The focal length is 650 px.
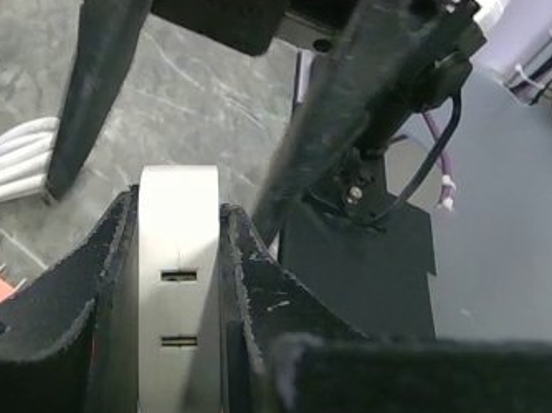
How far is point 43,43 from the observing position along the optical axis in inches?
17.50

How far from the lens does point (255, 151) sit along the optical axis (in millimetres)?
487

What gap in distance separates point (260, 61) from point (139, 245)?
1.556ft

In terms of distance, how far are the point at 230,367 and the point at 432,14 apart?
0.131 metres

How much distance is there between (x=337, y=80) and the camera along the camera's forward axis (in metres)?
0.152

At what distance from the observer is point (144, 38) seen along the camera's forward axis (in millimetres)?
506

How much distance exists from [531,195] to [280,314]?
0.615m

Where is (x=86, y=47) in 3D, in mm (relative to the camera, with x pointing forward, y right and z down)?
(147, -45, -38)

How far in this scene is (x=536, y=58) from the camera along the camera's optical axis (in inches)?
30.97

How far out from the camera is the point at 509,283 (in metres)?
0.535

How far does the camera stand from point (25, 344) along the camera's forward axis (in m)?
0.070

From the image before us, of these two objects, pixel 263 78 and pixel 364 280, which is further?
pixel 263 78

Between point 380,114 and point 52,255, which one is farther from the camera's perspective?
point 380,114

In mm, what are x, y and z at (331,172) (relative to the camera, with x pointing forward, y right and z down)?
(490, 41, -26)

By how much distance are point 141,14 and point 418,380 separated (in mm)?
140

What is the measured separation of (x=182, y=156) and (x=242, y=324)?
0.369m

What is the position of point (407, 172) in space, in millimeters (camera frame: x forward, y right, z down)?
(566, 111, -30)

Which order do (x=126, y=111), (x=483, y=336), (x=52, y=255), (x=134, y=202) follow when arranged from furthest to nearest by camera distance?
(x=483, y=336), (x=126, y=111), (x=52, y=255), (x=134, y=202)

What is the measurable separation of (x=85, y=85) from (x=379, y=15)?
71 mm

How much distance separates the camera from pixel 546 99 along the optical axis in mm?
812

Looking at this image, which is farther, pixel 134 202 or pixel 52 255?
pixel 52 255

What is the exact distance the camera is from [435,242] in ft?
1.708

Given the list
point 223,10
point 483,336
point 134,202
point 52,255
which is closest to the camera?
point 134,202
